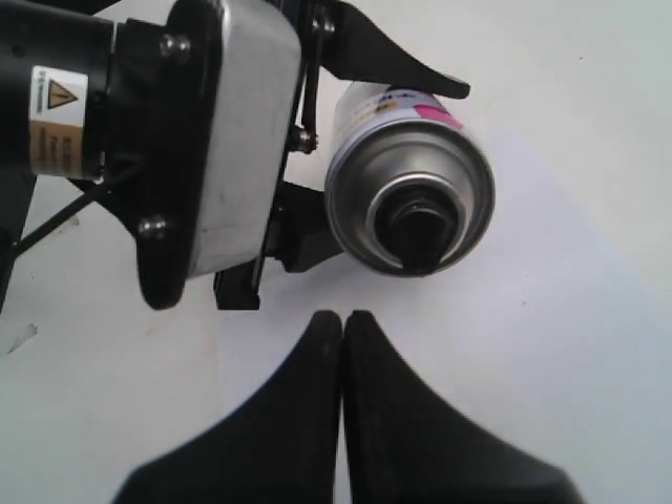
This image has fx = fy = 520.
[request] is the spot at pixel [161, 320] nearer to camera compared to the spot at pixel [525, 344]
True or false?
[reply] false
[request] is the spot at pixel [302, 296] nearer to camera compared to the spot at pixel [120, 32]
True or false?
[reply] false
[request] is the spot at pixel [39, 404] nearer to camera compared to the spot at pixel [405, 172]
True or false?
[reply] false
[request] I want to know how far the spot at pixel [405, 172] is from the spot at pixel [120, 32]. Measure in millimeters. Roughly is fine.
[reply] approx. 111 millimetres
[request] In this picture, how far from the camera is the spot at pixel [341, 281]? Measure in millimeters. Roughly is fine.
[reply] approx. 321 millimetres
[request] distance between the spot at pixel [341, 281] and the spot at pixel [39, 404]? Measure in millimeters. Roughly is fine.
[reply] approx. 227 millimetres
